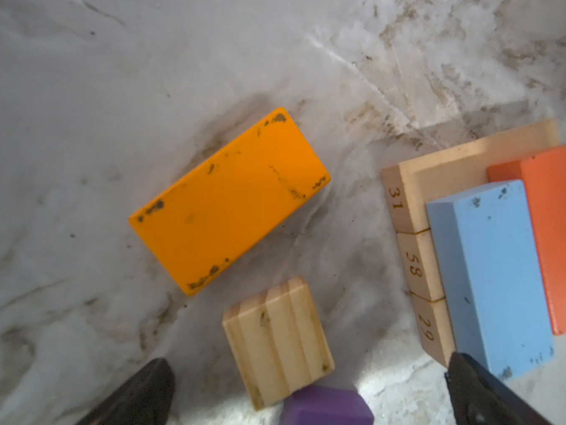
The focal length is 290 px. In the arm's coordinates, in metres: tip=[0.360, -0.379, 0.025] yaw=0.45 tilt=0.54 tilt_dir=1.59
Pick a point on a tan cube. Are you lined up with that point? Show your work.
Tan cube: pixel (278, 341)
Going straight down, the gripper lands at: (308, 375)
Gap right in the picture: about -0.010 m
Gap up in the picture: about 0.011 m
Picture right, in the arm's axes = (cos(yaw), sin(yaw)) = (cos(0.45), sin(0.45)) = (0.900, 0.435)
Picture up, in the arm's axes = (-sin(yaw), cos(yaw)) = (-0.435, 0.900)
Move = gap right * picture right + gap up * picture up = -0.010 * (0.900, 0.435) + 0.011 * (-0.435, 0.900) = (-0.014, 0.006) m
Target = tip + move = (0.360, -0.379) + (-0.014, 0.006) = (0.346, -0.373) m
Distance to move = sqrt((-0.014)^2 + 0.006^2) = 0.015 m
Lined up (within 0.02 m)? 0.015 < 0.02, so yes
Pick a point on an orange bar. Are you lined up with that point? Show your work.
Orange bar: pixel (230, 201)
Going straight down, the gripper lands at: (308, 375)
Gap right in the picture: about -0.025 m
Gap up in the picture: about 0.053 m
Picture right, in the arm's axes = (cos(yaw), sin(yaw)) = (cos(0.45), sin(0.45)) = (0.900, 0.435)
Picture up, in the arm's axes = (-sin(yaw), cos(yaw)) = (-0.435, 0.900)
Move = gap right * picture right + gap up * picture up = -0.025 * (0.900, 0.435) + 0.053 * (-0.435, 0.900) = (-0.046, 0.037) m
Target = tip + move = (0.360, -0.379) + (-0.046, 0.037) = (0.314, -0.342) m
Distance to move = sqrt((-0.046)^2 + 0.037^2) = 0.059 m
Lined up (within 0.02 m)? 0.059 >= 0.02, so no
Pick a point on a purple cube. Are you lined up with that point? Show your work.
Purple cube: pixel (326, 420)
Going straight down, the gripper lands at: (308, 375)
Gap right in the picture: about 0.006 m
Gap up in the picture: about -0.015 m
Picture right, in the arm's axes = (cos(yaw), sin(yaw)) = (cos(0.45), sin(0.45)) = (0.900, 0.435)
Picture up, in the arm's axes = (-sin(yaw), cos(yaw)) = (-0.435, 0.900)
Move = gap right * picture right + gap up * picture up = 0.006 * (0.900, 0.435) + (-0.015) * (-0.435, 0.900) = (0.012, -0.011) m
Target = tip + move = (0.360, -0.379) + (0.012, -0.011) = (0.372, -0.390) m
Distance to move = sqrt(0.012^2 + (-0.011)^2) = 0.016 m
Lined up (within 0.02 m)? 0.016 < 0.02, so yes
